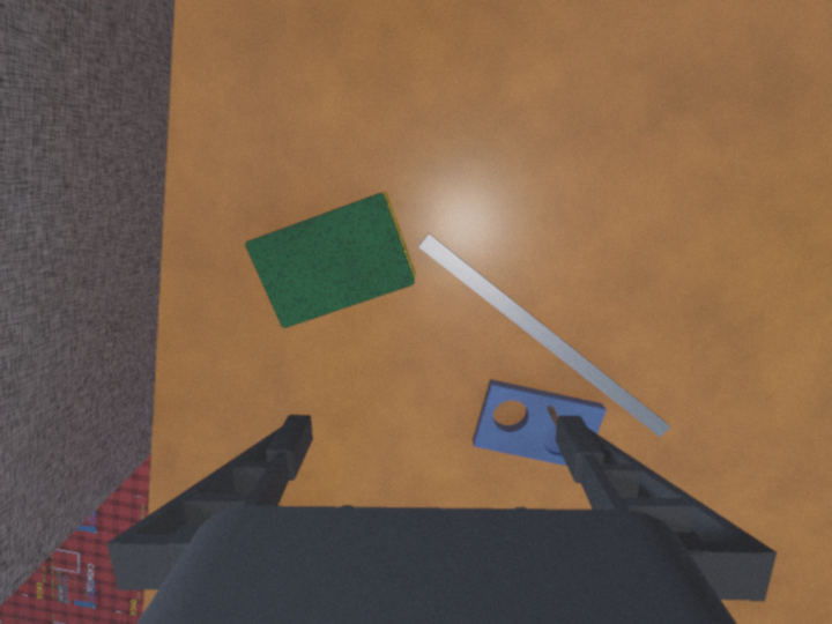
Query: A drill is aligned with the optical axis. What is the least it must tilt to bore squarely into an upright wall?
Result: About 74 deg
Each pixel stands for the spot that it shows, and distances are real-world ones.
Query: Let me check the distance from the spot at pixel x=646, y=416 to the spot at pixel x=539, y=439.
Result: About 85 millimeters
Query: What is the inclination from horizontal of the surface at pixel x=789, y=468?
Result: About 0 deg
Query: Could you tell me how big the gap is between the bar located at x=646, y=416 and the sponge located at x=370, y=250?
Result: About 9 millimeters
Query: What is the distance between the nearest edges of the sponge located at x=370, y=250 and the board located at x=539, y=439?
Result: About 101 millimeters
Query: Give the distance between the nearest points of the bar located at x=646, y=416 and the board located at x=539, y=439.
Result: About 8 millimeters
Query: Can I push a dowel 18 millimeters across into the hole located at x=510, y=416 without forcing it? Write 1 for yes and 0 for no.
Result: 1
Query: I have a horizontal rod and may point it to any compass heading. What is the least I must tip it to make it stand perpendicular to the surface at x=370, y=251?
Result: About 90 deg
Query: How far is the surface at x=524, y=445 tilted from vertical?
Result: About 90 deg
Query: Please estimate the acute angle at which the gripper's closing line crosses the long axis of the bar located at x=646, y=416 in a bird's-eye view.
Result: About 39 deg
